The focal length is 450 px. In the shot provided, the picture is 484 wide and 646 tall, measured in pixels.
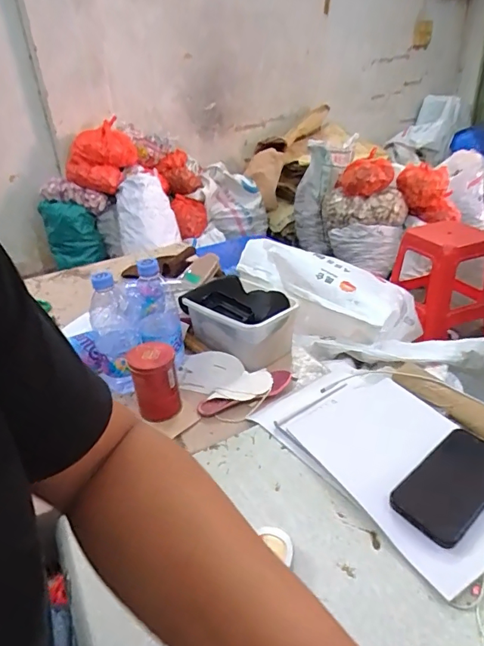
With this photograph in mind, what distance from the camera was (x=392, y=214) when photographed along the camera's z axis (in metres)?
2.58

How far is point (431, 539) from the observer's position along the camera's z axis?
44.7 cm

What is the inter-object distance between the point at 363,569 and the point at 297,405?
24.0cm

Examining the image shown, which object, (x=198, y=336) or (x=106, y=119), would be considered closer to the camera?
(x=198, y=336)

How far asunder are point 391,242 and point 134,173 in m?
1.57

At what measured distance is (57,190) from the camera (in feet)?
8.49

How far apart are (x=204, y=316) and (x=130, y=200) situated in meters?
2.08

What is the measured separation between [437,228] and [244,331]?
177.0cm

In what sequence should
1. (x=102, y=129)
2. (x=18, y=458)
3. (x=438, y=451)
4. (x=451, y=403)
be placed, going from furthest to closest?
(x=102, y=129) > (x=451, y=403) > (x=438, y=451) > (x=18, y=458)

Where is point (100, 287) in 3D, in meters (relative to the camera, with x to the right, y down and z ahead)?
(-0.203, -0.051, 0.639)

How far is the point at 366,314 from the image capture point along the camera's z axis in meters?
0.94

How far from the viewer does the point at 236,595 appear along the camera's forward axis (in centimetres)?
23.2

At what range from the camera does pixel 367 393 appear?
64.0 cm

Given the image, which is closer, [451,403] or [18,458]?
[18,458]

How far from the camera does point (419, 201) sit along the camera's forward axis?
2.56m

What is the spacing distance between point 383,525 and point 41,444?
1.176 feet

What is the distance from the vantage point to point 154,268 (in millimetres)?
678

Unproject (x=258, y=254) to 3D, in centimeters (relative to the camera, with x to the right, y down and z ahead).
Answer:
(4.0, -16.6, 108.5)

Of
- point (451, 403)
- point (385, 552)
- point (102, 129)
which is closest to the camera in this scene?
point (385, 552)

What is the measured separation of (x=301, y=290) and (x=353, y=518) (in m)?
0.62

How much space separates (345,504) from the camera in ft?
1.62

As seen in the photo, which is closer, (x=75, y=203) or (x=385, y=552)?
(x=385, y=552)

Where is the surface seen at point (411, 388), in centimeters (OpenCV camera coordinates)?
(24.6, 9.5, 64.7)
